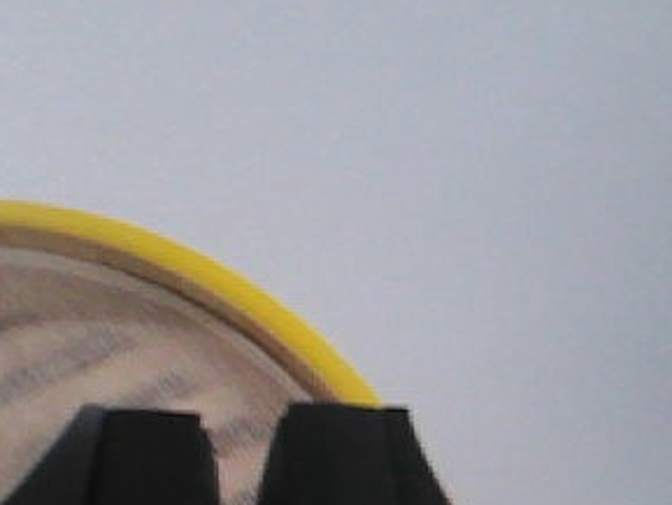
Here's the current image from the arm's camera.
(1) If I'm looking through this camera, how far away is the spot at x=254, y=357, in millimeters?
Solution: 281mm
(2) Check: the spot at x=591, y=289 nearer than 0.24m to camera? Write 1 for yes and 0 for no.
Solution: 0
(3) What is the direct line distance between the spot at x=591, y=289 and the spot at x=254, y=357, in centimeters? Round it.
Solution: 13cm
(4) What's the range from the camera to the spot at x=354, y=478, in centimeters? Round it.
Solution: 10cm
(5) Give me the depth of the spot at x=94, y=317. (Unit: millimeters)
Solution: 279mm
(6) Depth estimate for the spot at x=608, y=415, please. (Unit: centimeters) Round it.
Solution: 35cm
